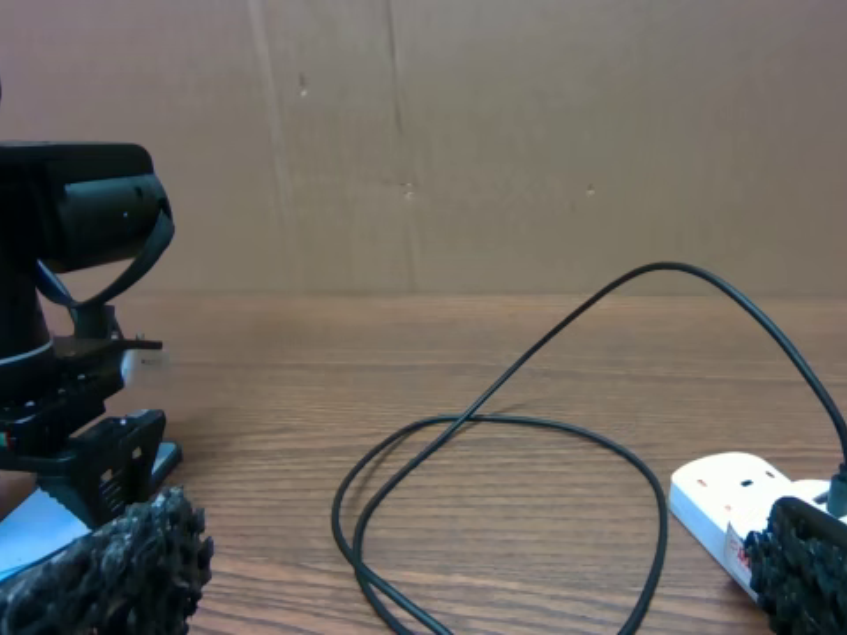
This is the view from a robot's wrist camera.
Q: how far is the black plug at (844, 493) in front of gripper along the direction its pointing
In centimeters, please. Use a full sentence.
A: The forward offset of the black plug at (844, 493) from the gripper's fingertips along the gripper's axis is 12.5 cm.
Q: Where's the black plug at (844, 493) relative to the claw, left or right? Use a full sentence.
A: Aligning the TCP with the black plug at (844, 493) requires a shift to the right.
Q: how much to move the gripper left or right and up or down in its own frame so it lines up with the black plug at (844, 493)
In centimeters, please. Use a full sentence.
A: To line the gripper up with the black plug at (844, 493) in its own frame, it should move 15.6 cm to the right and 10.4 cm down.
